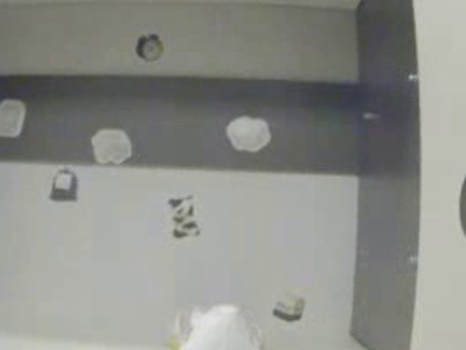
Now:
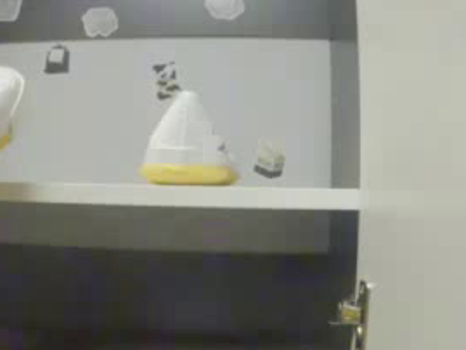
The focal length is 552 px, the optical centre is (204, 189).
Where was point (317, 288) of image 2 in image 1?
out of view
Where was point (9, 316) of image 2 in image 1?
out of view
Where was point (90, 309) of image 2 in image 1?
out of view
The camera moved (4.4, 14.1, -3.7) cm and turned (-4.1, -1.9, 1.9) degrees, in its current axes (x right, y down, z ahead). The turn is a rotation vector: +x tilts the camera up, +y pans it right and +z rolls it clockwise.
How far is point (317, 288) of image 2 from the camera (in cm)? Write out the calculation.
In image 1: out of view, so can't triangulate
Estimated depth ≈ 64.4 cm
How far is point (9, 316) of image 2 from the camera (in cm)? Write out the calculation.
In image 1: out of view, so can't triangulate
Estimated depth ≈ 66.0 cm
